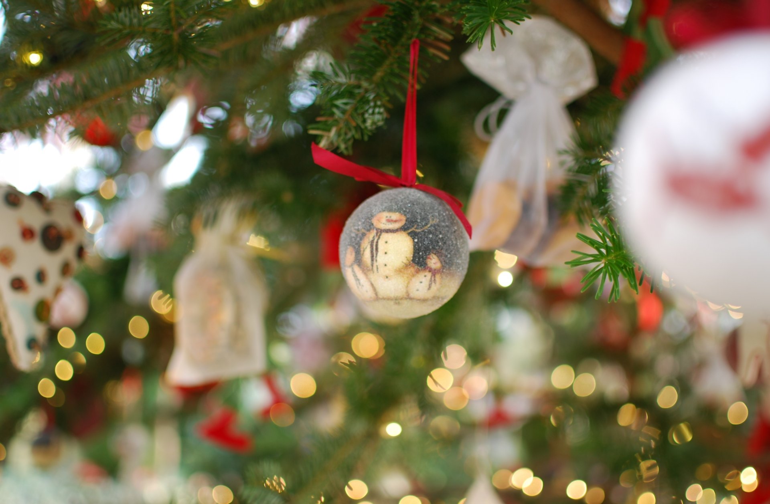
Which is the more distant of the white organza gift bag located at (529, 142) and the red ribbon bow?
the white organza gift bag
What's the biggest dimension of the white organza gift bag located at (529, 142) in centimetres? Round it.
~17 centimeters
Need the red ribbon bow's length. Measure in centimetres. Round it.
~12 centimeters
